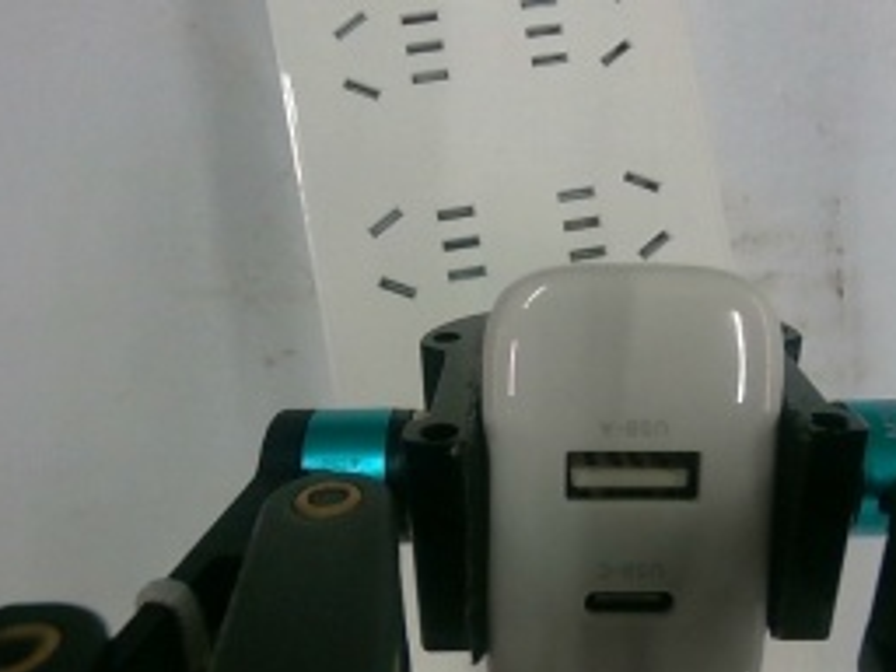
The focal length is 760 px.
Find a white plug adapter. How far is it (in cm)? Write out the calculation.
Pixel: (631, 348)
Opposite edges: (491, 504), (768, 504)
Span in pixels = 768 − 491 = 277 px
Actual span ≈ 3.3 cm
Distance = focal length × actual span ÷ span in pixels = 760 × 3.3 ÷ 277 = 9.1 cm
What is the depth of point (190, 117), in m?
0.182
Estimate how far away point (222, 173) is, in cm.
18.2
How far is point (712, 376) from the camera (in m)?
0.089
